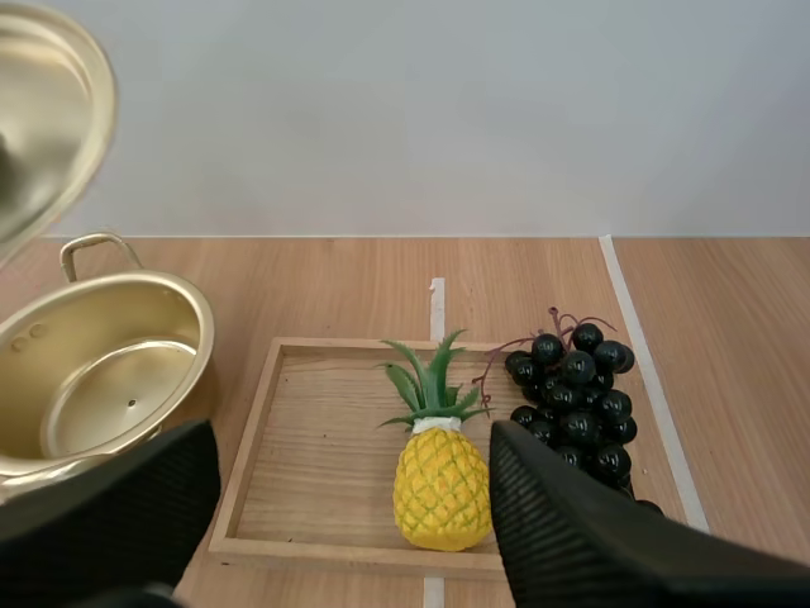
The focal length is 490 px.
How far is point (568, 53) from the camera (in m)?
0.356
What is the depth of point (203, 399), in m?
0.350
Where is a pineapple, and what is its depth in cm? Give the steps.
Position in the image: (443, 475)
Edge pixels: (433, 358), (440, 548)
Size in pixels = √((440 − 433)² + (548 − 358)²) = 190 px
Real size ≈ 10.9 cm
Distance from the camera = focal length × real size ÷ size in pixels = 490 × 10.9 ÷ 190 = 28.1 cm
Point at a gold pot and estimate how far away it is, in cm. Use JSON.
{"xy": [105, 355], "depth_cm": 39.8}
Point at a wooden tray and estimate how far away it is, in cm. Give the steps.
Position in the image: (308, 503)
Edge pixels: (356, 569), (369, 341)
Size in pixels = √((369 − 356)² + (569 − 341)²) = 228 px
Real size ≈ 15.8 cm
Distance from the camera = focal length × real size ÷ size in pixels = 490 × 15.8 ÷ 228 = 34.0 cm
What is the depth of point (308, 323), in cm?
42.9
